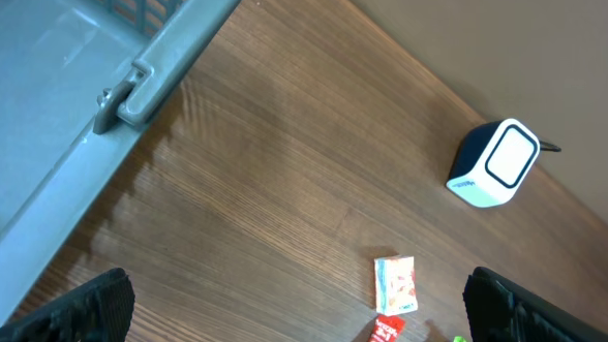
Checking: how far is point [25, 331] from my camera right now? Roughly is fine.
62 millimeters.

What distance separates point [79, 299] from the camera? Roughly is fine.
74 millimeters.

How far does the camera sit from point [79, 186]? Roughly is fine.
145 millimeters.

